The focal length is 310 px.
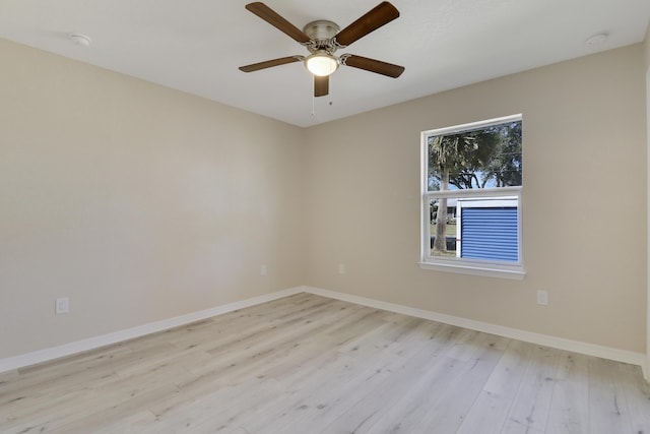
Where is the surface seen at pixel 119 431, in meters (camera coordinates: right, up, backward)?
(-1.07, -1.12, -1.63)

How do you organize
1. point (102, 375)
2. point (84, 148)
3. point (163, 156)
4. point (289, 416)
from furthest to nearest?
point (163, 156), point (84, 148), point (102, 375), point (289, 416)

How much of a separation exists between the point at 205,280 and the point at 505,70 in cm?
360

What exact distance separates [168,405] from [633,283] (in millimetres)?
3331

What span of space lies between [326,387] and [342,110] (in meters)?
3.04

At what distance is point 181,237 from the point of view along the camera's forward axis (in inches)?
128

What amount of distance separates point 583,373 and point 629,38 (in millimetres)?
2418

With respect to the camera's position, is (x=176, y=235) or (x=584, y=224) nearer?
(x=584, y=224)

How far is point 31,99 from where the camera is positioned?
7.84ft

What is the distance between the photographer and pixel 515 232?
2914 mm

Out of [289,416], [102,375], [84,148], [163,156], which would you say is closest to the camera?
[289,416]

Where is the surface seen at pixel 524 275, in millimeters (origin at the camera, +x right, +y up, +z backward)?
(1767, -522, -2771)

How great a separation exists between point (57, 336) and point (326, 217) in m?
3.02

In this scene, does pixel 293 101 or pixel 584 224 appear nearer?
pixel 584 224

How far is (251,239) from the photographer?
155 inches

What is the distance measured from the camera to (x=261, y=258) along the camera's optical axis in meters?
4.04

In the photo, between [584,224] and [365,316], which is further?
[365,316]

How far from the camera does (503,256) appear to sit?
2984 millimetres

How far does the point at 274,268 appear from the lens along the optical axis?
4.20m

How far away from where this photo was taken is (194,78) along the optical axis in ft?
9.68

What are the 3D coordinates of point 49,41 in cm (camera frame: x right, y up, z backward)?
(-203, 130, -231)

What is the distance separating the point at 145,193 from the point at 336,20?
7.49 ft

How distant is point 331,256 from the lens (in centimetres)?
432
